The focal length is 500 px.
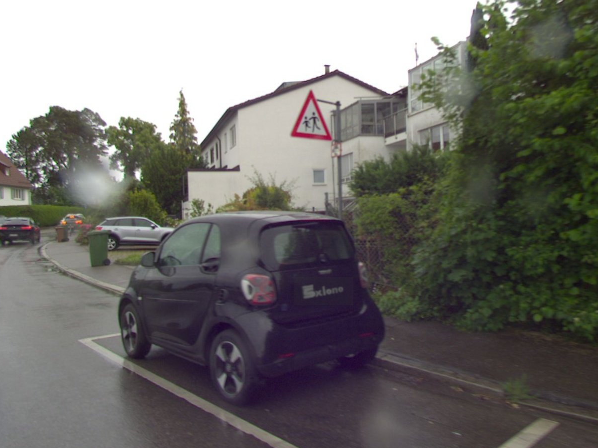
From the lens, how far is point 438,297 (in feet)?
21.1

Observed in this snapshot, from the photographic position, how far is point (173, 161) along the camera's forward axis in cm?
3257

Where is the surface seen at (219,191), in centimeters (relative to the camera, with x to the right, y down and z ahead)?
(-456, -185, 2853)

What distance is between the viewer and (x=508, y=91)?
5659 millimetres

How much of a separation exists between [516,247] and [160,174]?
28543 mm

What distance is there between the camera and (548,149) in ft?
17.0

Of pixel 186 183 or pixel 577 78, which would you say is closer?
pixel 577 78

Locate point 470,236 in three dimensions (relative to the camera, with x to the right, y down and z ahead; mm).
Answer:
(2066, 145, 6053)

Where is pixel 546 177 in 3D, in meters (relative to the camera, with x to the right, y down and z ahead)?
(2.84, -0.53, 5.75)

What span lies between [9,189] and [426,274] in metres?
66.7

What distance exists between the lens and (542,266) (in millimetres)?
5445

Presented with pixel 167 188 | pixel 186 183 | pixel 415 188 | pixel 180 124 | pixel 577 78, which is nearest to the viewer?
pixel 577 78

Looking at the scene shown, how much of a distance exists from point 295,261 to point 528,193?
3.10m

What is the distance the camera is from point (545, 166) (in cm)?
573

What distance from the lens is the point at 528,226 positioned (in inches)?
234

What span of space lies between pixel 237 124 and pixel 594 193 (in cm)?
2505

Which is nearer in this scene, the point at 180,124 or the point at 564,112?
the point at 564,112

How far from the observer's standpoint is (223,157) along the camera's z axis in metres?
33.2

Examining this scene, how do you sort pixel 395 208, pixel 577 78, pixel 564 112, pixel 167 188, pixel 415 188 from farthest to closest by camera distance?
pixel 167 188 > pixel 415 188 > pixel 395 208 > pixel 577 78 > pixel 564 112

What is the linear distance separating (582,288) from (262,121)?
25.3 meters

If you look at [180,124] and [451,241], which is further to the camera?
[180,124]

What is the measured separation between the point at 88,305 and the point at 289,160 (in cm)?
1729

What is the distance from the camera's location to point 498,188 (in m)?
5.90
